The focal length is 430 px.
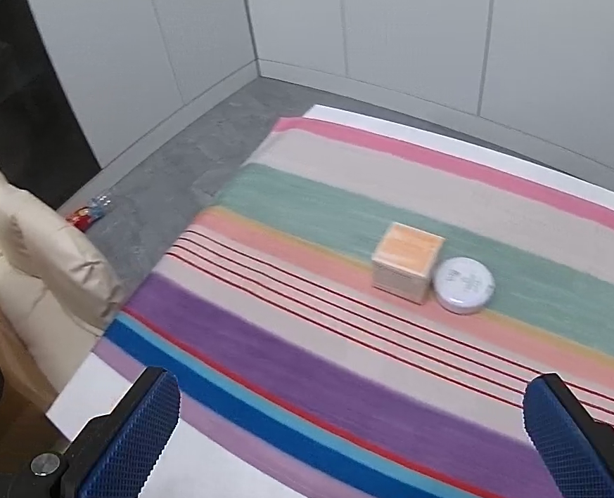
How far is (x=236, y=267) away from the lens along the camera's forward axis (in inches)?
17.57

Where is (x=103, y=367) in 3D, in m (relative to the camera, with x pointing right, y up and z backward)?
(-0.206, -0.117, -0.389)

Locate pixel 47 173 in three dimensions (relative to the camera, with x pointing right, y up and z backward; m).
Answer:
(-0.775, 0.221, -1.108)

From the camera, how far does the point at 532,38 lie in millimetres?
902

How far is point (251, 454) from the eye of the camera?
1.057 ft

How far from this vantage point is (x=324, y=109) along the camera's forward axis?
61.6cm

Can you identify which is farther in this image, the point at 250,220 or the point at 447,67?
the point at 447,67

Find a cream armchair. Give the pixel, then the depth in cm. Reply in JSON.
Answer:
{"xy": [17, 231], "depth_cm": 46.1}

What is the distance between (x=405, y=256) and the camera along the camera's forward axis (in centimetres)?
37.3

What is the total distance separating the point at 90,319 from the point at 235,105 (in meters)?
1.230

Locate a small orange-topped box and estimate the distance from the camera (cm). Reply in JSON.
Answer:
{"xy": [407, 260], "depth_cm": 36.9}

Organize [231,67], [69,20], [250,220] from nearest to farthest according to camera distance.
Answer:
[250,220]
[69,20]
[231,67]

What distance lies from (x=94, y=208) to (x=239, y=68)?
76.8 cm

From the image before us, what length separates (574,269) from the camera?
38.7 centimetres

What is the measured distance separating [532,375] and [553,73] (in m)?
0.938

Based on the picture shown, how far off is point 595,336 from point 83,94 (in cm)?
131.9

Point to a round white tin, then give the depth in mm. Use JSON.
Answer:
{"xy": [463, 284], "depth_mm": 378}

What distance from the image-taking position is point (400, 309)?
0.390 m

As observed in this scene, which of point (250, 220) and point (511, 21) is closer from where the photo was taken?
point (250, 220)

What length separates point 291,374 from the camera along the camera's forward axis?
1.193 ft
